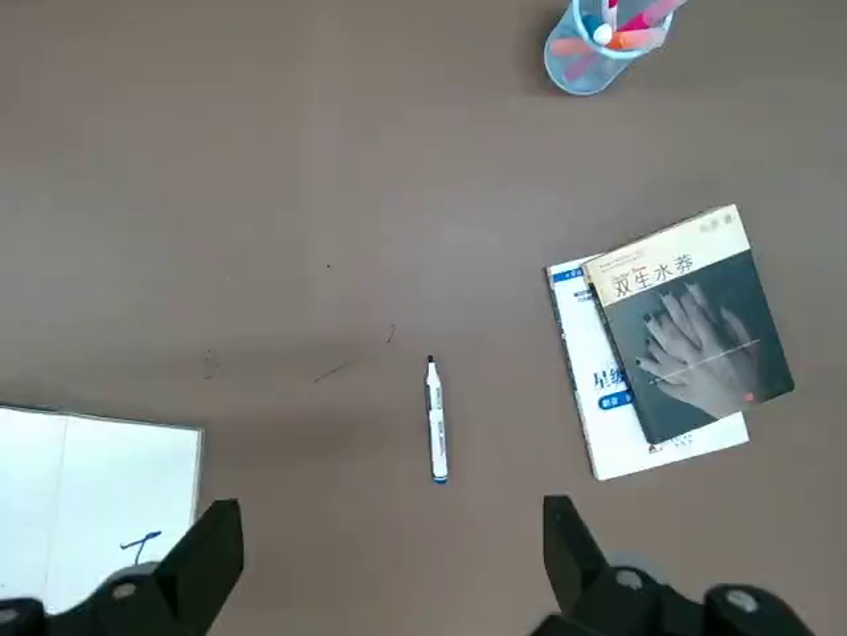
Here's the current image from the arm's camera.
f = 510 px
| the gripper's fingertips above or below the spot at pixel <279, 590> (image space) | above |
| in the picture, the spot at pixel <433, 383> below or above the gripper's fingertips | above |
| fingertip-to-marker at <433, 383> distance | 39.0cm |
